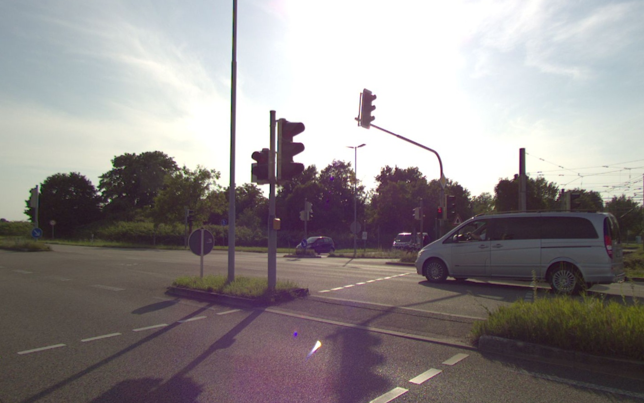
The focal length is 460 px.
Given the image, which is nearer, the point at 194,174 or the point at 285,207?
the point at 194,174

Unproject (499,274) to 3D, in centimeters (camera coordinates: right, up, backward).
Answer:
(441, -176, -1134)

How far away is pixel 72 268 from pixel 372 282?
35.3 feet

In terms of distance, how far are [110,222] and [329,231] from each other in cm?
3559

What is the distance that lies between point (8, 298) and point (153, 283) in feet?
10.1

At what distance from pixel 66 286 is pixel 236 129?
5.76m

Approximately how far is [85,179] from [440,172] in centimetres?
7365

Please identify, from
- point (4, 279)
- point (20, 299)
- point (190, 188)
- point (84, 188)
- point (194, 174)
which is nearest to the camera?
point (20, 299)

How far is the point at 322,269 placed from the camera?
1680cm

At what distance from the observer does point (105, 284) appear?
11.2 meters

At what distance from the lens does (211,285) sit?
9.08m

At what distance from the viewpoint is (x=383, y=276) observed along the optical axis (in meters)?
14.4

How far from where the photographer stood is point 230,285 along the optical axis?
29.7 ft

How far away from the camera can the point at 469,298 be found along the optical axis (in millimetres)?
9140

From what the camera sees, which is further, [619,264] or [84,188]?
[84,188]

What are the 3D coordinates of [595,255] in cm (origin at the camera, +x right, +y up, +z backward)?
(599, -115, -1004)

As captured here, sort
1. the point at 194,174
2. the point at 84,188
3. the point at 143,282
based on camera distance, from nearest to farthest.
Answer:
the point at 143,282
the point at 194,174
the point at 84,188

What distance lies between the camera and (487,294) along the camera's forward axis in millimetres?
9922

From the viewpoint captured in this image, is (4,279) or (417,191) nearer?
(4,279)

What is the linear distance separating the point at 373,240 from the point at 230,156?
56.3 m

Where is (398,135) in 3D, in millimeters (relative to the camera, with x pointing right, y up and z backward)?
(3153, 2624, -18976)

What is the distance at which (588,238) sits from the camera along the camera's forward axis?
33.5 feet

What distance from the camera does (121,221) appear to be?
236 feet
